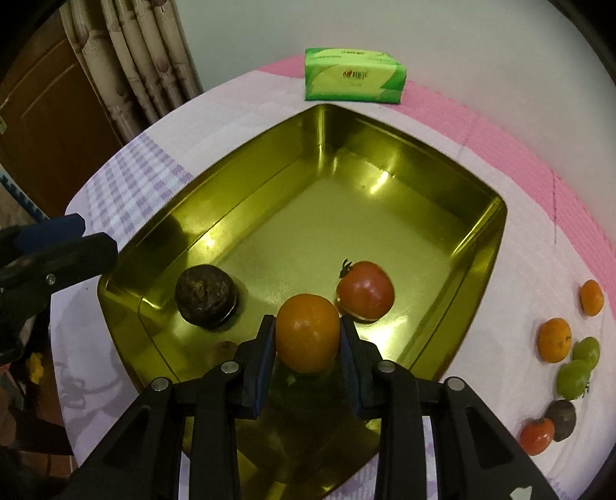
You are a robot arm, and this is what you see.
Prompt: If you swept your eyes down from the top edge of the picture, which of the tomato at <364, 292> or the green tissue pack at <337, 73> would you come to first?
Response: the green tissue pack

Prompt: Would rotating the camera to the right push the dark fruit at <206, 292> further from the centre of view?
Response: yes

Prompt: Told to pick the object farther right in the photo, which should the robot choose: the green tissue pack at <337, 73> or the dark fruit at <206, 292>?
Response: the green tissue pack

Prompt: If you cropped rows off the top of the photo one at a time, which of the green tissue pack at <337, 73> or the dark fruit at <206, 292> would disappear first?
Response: the green tissue pack

